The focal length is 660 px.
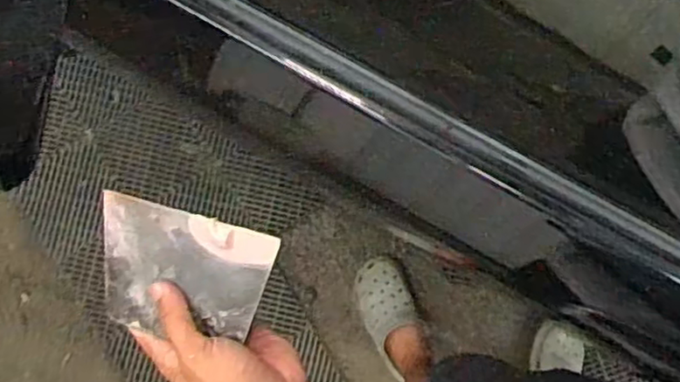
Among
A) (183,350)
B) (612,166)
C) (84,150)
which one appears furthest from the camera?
(84,150)

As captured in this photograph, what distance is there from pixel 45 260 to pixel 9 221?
0.375 feet

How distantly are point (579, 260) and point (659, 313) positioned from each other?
8.8 centimetres

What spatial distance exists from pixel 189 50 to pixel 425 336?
31.92 inches

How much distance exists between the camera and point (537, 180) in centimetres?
57.2

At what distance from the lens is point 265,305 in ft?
4.652

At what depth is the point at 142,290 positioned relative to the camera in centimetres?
50.8

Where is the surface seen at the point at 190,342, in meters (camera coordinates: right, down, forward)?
(-0.103, 0.104, 0.462)

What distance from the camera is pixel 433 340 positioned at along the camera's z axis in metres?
1.463

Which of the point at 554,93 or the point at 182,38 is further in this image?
the point at 182,38

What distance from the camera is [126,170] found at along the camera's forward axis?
4.669ft

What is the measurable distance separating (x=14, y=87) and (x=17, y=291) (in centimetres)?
112.2

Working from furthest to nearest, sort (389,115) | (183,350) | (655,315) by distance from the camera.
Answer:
(655,315) → (389,115) → (183,350)

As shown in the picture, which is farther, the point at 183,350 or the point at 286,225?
the point at 286,225

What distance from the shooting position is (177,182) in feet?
4.727

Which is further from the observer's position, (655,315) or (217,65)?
(217,65)

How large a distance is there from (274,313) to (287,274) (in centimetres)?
8.6

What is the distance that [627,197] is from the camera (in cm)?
74.5

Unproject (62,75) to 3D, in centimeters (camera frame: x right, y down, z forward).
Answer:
(-56.5, -23.5, 133.1)

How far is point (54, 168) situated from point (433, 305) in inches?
34.12

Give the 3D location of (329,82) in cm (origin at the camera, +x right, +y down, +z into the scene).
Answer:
(-0.9, -9.2, 55.7)

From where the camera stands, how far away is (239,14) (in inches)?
21.27

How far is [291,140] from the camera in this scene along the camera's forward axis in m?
1.466
